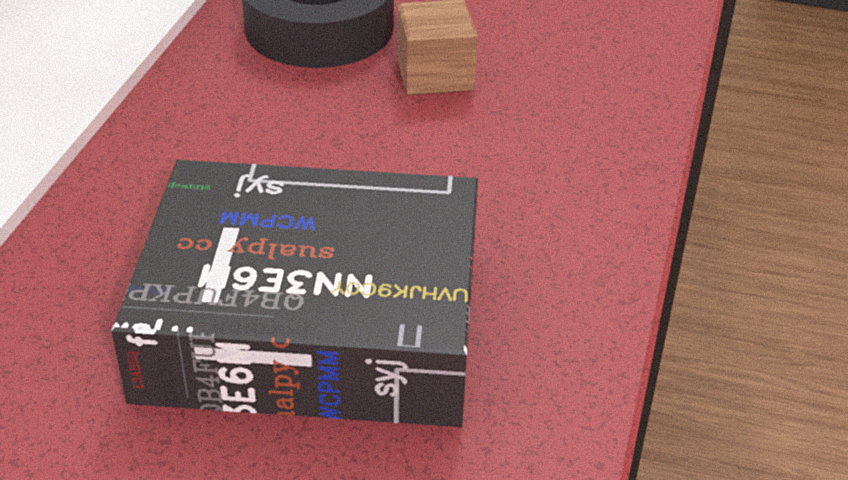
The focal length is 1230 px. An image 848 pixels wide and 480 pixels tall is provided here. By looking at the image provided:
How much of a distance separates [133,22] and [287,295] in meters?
0.190

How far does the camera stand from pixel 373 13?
449 millimetres

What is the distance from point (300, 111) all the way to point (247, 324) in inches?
5.47

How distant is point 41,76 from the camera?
43.5 centimetres

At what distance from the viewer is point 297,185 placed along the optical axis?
353 mm

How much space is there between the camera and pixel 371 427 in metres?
0.323

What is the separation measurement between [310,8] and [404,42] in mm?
41

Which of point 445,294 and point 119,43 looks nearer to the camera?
point 445,294

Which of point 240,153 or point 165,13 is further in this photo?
point 165,13

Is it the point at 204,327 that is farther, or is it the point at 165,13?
the point at 165,13

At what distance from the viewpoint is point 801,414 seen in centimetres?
157.0

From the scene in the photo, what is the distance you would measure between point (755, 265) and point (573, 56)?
139.4 centimetres

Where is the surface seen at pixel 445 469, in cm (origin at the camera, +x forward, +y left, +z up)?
(31.3, -0.5, -5.8)

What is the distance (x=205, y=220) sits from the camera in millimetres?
341

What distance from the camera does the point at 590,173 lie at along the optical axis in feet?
1.338

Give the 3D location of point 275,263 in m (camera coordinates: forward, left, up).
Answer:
(0.328, 0.040, -0.006)

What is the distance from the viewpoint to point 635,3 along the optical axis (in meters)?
0.494
